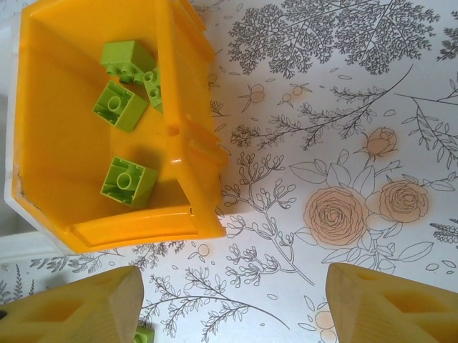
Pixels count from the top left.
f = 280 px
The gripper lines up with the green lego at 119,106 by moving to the left.
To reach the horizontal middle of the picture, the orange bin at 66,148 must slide right.
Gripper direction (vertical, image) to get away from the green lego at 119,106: down.
